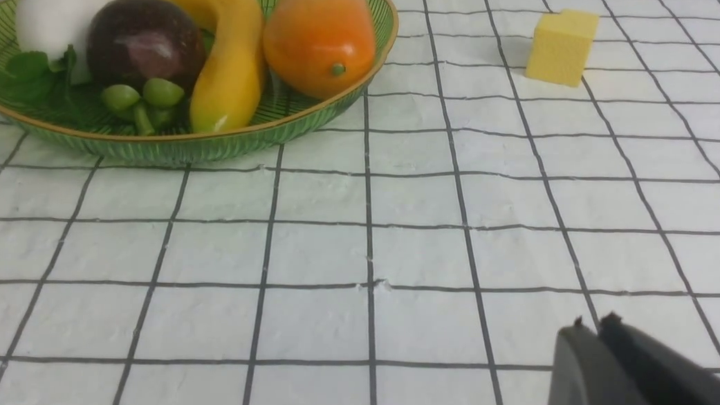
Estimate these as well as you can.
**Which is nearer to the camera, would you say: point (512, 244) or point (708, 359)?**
point (708, 359)

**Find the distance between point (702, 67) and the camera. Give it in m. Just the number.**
0.439

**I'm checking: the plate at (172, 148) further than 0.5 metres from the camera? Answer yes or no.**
No.

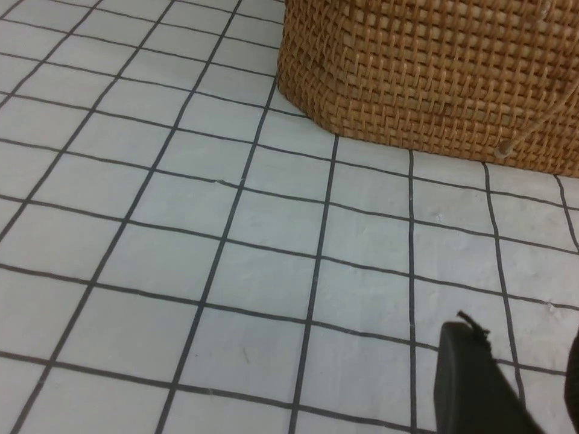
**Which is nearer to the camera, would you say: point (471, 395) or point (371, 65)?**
point (471, 395)

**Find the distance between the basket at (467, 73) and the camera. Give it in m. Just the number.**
0.304

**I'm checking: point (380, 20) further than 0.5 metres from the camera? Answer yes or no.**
No.

